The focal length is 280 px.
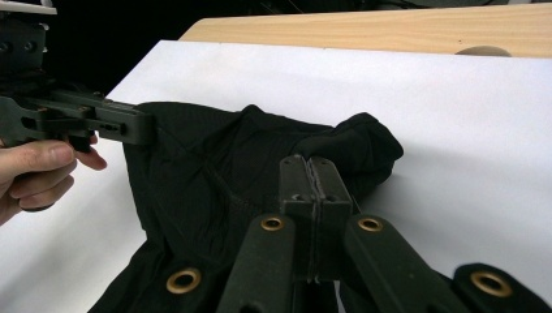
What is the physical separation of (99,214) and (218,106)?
0.615 feet

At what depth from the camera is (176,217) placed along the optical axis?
184mm

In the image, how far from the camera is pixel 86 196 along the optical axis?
0.36m

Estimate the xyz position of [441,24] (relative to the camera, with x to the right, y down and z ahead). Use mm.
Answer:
(177, -141, 299)

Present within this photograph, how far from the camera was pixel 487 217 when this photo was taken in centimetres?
16.2

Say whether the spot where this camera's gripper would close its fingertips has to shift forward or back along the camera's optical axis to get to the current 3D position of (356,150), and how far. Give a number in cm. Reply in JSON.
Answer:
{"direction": "forward", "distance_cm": 4.8}

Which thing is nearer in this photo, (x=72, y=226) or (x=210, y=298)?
(x=210, y=298)

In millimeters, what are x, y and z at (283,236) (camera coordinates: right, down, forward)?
(2, 19, 66)

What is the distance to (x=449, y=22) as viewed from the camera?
295mm

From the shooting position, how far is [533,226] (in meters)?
0.15

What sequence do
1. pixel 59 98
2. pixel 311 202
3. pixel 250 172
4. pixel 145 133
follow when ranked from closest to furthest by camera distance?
pixel 311 202, pixel 250 172, pixel 145 133, pixel 59 98

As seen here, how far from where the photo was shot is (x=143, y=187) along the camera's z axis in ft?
0.66

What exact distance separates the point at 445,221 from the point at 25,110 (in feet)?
0.92

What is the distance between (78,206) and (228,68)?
26.6 centimetres

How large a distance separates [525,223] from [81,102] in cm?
29.8

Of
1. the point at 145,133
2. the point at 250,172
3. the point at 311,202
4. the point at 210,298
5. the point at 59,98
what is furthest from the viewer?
the point at 59,98

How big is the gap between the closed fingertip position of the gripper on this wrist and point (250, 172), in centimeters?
6.7

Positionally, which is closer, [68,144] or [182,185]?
[182,185]

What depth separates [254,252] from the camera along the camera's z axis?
60 millimetres

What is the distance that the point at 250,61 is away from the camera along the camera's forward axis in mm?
381

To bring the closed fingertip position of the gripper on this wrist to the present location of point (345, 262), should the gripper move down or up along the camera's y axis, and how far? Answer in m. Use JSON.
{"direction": "down", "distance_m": 0.020}

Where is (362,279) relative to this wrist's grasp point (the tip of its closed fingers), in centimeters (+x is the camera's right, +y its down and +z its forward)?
(0.9, 1.9, -5.4)

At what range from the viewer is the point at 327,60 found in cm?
31.1

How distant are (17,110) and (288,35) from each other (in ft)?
1.10

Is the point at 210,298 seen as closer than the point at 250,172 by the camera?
Yes

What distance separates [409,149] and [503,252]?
0.08 meters

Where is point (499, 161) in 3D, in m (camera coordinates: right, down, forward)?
(0.141, 0.003, 0.177)
